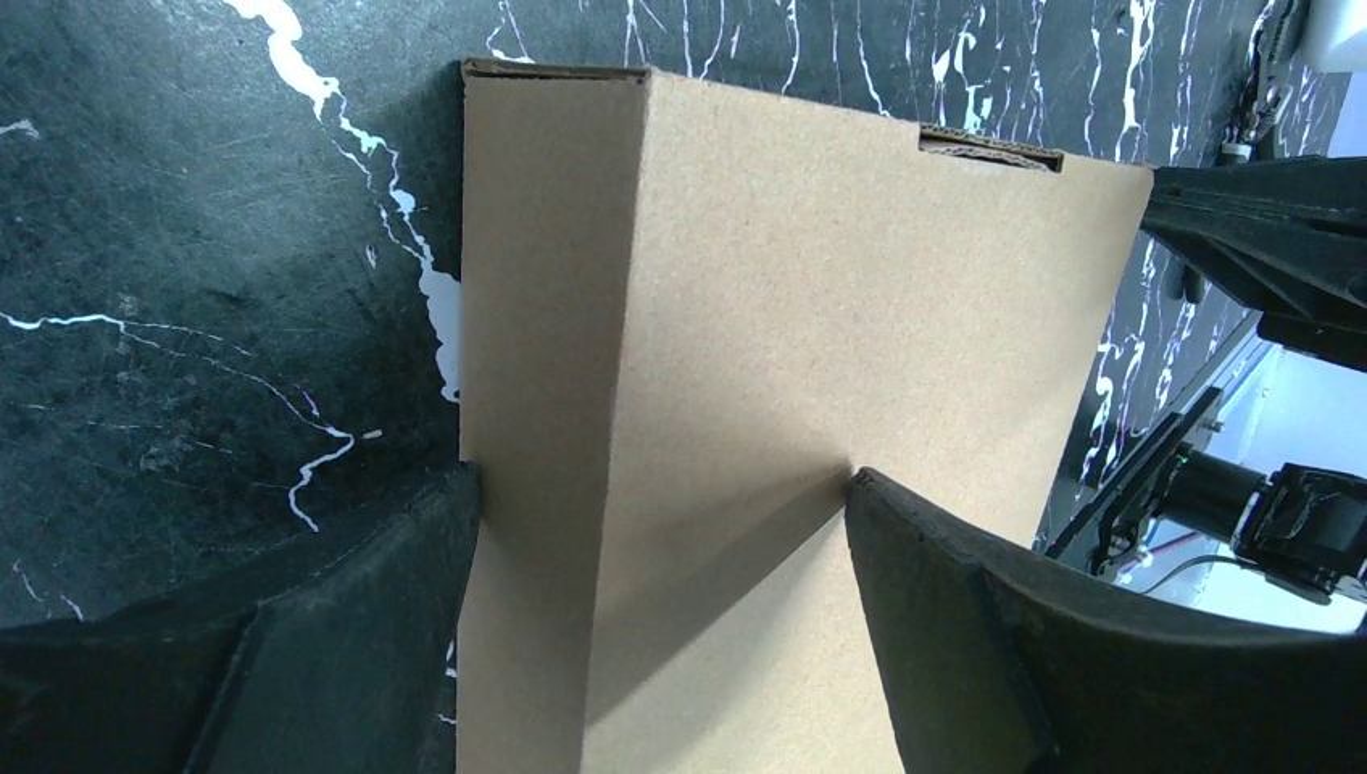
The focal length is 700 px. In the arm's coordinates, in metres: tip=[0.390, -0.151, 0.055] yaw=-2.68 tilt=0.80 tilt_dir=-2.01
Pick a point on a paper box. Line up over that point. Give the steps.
Paper box: pixel (790, 286)
Going straight down, the gripper lands at: (659, 476)
Gap right in the image ≈ 0.003 m
Gap up in the image ≈ 0.047 m
Image right, in the arm's axes = (cos(yaw), sin(yaw)) = (cos(-2.68), sin(-2.68)) = (-0.895, -0.445)
Image up, in the arm's axes = (-sin(yaw), cos(yaw)) = (0.445, -0.895)
Move = gap right × image right + gap up × image up = 0.003 × (-0.895, -0.445) + 0.047 × (0.445, -0.895) = (0.018, -0.043) m
Goal = tip + move = (0.390, -0.151) + (0.018, -0.043) = (0.408, -0.194) m
Length of the move = √(0.018² + (-0.043)²) = 0.047 m
Lined up to begin with (within 0.02 m)? 0.047 ≥ 0.02, so no
